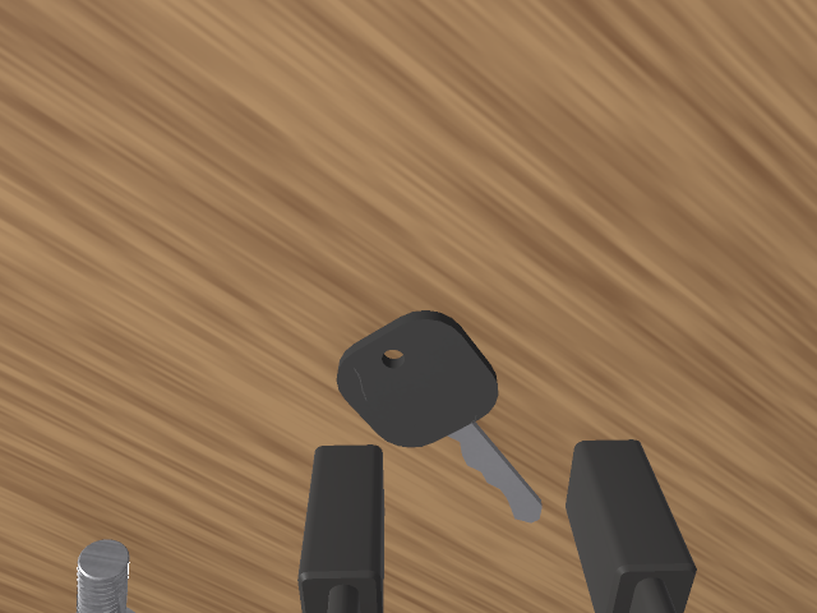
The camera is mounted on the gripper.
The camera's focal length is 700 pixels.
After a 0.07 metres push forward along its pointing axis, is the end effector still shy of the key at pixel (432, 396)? No
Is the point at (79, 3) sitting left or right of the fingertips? left
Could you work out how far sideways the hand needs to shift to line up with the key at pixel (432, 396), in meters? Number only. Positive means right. -0.004
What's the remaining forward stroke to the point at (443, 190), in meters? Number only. 0.035
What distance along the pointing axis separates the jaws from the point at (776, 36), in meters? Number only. 0.033
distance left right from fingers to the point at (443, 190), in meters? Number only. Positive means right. -0.003
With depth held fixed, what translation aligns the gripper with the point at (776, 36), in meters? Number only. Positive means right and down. 0.042, -0.049
